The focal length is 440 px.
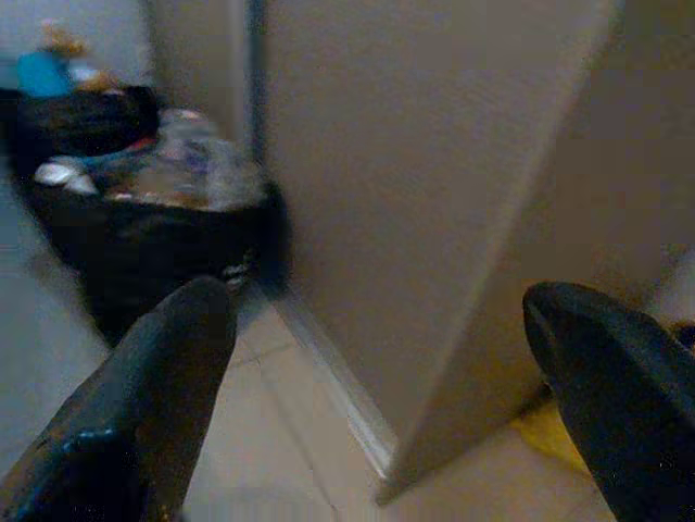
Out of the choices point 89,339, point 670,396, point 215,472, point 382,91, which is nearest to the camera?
point 670,396

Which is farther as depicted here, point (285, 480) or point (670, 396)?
point (285, 480)

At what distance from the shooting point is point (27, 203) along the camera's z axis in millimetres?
810

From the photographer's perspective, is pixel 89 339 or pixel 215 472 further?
pixel 89 339

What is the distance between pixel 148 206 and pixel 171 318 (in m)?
0.739

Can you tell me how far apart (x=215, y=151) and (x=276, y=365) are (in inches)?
17.03

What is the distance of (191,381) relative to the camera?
7.5 cm

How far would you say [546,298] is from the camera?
9.1cm

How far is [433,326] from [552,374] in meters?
0.460

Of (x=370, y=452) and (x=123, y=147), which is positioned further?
(x=123, y=147)

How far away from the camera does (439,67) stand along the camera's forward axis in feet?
1.353

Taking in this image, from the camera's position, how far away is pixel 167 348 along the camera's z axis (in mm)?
70

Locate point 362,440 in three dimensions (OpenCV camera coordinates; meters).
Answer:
(0.024, 0.330, 0.784)

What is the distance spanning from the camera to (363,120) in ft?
1.798

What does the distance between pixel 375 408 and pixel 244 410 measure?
24.2cm

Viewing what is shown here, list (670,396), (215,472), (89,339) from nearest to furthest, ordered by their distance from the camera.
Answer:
(670,396) → (215,472) → (89,339)

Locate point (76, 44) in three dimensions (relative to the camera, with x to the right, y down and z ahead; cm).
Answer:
(-67.1, -52.2, 108.1)

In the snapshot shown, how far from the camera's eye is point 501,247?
1.310 feet

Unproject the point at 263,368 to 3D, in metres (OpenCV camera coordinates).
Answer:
(-0.170, 0.224, 0.879)

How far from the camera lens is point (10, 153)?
92.7 cm

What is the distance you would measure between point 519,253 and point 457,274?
0.265ft

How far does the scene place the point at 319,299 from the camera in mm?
848

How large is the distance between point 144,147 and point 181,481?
3.064 ft
